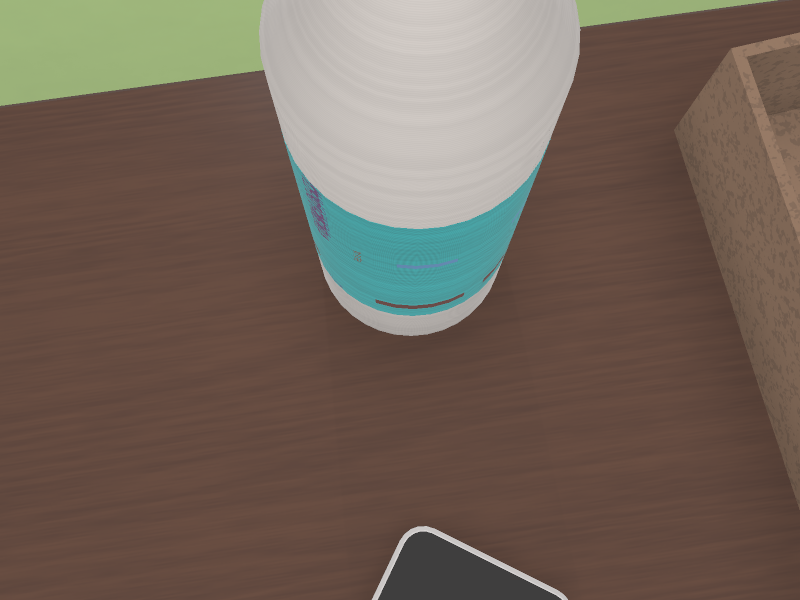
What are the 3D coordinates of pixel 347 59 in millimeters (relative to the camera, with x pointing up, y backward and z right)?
(49, -203, -11)

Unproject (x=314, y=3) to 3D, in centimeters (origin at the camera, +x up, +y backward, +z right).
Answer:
(6.0, -20.1, -1.7)

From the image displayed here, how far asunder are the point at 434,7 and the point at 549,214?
0.239 metres

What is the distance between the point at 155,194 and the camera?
42.0 centimetres

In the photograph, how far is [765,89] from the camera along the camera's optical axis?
392 millimetres

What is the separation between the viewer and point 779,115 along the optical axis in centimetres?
42.6

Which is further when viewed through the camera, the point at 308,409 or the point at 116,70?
the point at 116,70

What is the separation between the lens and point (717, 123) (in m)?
0.381

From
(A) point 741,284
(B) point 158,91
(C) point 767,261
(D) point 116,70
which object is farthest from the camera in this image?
(D) point 116,70

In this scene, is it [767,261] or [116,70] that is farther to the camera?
[116,70]

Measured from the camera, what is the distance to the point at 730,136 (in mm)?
372

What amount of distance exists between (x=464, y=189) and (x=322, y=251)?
116 mm

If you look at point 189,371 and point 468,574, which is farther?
point 189,371

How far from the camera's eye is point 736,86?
0.357 meters

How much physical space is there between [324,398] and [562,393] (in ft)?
0.317

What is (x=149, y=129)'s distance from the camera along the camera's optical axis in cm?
42.7

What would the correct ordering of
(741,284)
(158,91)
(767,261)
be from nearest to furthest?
(767,261) → (741,284) → (158,91)

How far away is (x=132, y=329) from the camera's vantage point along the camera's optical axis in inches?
16.03

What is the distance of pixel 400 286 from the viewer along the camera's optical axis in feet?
1.063

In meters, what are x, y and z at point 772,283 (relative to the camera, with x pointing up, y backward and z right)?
(0.006, -0.367, 0.138)

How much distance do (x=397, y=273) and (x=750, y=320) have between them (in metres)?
0.166

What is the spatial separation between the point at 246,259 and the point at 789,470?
235 millimetres

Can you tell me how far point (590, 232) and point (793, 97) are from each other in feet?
0.328
